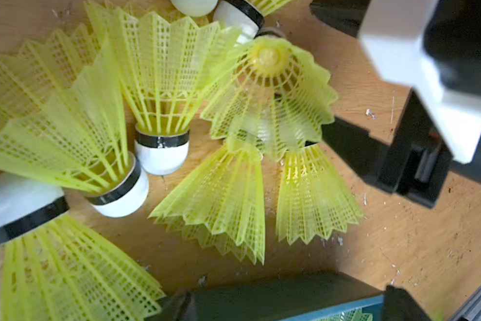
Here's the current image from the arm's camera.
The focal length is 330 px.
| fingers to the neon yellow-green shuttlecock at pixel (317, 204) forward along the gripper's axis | 109 mm. |
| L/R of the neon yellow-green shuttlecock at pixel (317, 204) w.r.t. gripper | Right. |
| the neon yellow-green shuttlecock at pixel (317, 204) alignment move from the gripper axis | Right by 25 mm, down by 59 mm. |
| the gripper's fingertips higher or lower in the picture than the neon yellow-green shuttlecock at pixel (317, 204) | Lower. |
